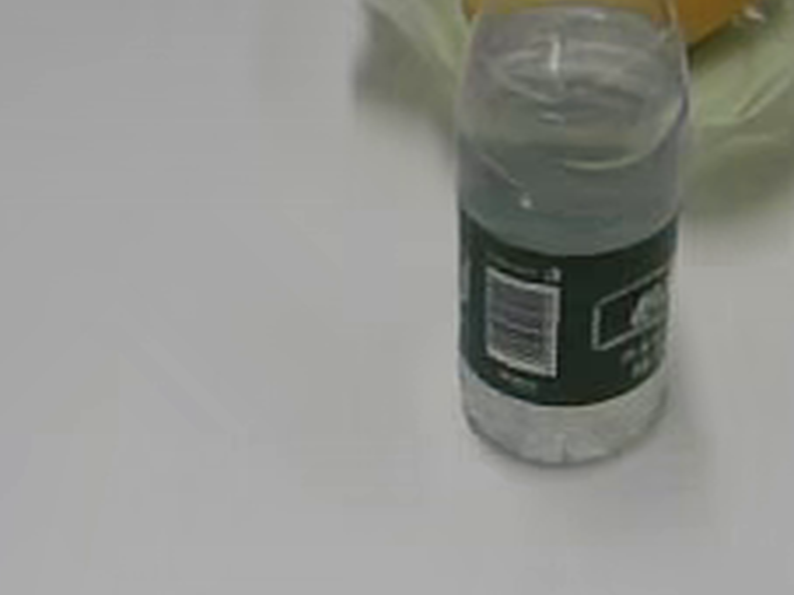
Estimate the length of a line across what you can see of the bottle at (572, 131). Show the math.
Actual span ≈ 5.2 cm
Opposite edges: (459, 131), (683, 131)
Apparent span = 683 − 459 = 224 px
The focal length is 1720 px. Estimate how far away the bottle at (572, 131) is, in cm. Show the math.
Depth = focal length × actual span ÷ apparent span = 1720 × 5.2 ÷ 224 = 39.9 cm
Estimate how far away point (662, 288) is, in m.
0.43
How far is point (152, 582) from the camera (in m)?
0.44
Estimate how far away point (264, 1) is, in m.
0.63
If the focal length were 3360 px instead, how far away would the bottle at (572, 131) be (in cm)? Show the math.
Depth = focal length × actual span ÷ apparent span = 3360 × 5.2 ÷ 224 = 78.0 cm
